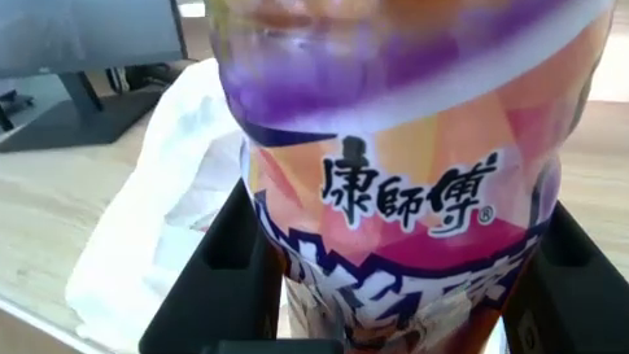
What is the depth value of pixel [3, 149]?
771 millimeters
In three-dimensional space, how far apart are pixel [476, 145] and pixel [555, 123]?
14 millimeters
Distance from pixel [164, 193] to pixel [3, 149]?
472 millimeters
Pixel [558, 83] to pixel [551, 112], how far?
5 millimeters
what is distance of pixel [476, 145] to the camera
59 millimeters
What distance separates pixel [164, 193] from the camera?
481 millimeters
How far back from the lens is pixel [555, 123]?
61 millimeters
